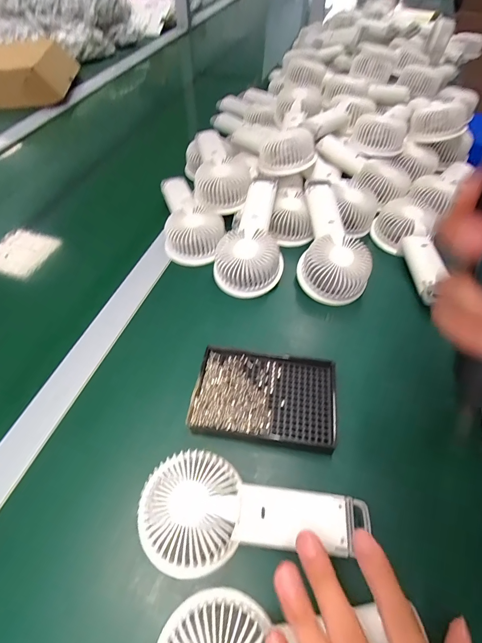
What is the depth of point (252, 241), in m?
0.420
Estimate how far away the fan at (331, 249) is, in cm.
44.6
